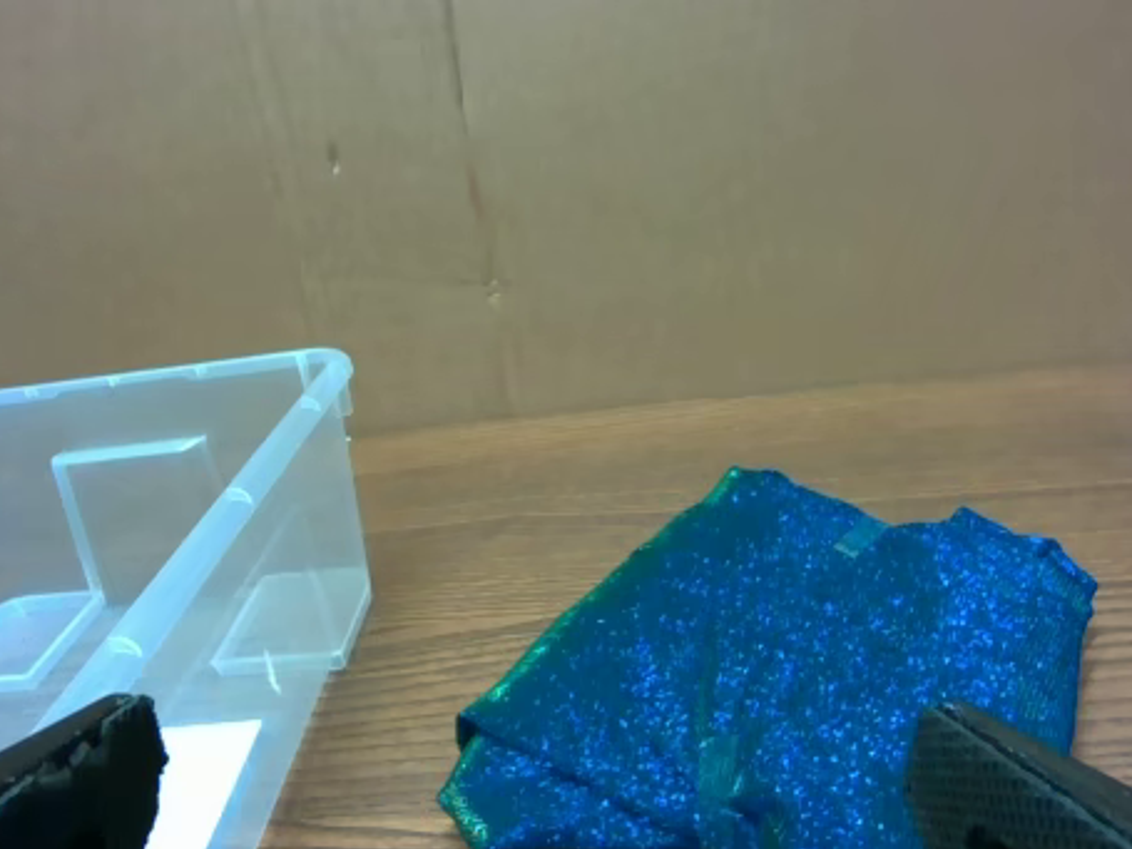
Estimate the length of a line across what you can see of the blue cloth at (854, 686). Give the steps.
True size: about 21.1 cm
Endpoints: (513, 668), (1077, 699)
Size in the image = sqrt((1077 - 513)^2 + (699 - 668)^2) = 565 px
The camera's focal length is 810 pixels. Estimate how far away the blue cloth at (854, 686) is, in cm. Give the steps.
Distance = focal length * true size / size in the image = 810 * 21.1 / 565 = 30.2 cm
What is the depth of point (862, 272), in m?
0.58
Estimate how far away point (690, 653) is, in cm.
31.8
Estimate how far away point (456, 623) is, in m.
0.42
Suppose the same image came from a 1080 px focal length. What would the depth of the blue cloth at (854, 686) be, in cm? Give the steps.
Distance = focal length * true size / size in the image = 1080 * 21.1 / 565 = 40.3 cm
